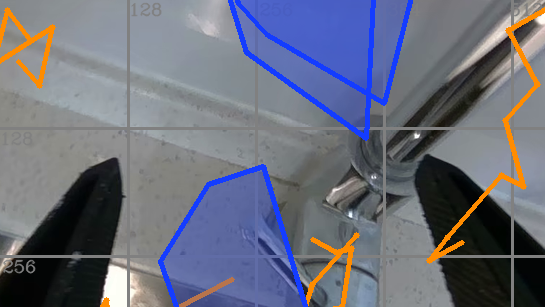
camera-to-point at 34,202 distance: 32 centimetres
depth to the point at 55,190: 33 centimetres
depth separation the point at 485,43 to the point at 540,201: 24 centimetres
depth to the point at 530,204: 48 centimetres
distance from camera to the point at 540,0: 21 centimetres
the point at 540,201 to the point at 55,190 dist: 45 centimetres
